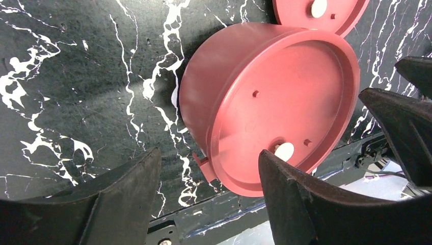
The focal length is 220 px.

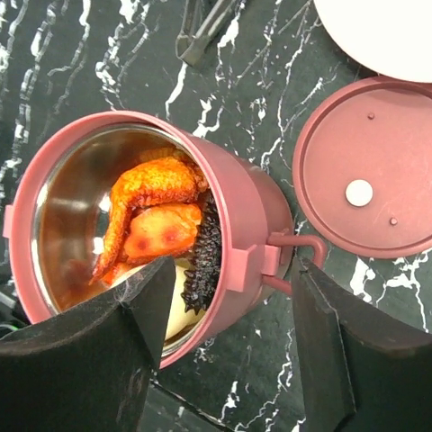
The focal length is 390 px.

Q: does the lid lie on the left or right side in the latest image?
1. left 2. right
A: 2
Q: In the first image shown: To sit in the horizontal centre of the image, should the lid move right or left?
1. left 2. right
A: 1
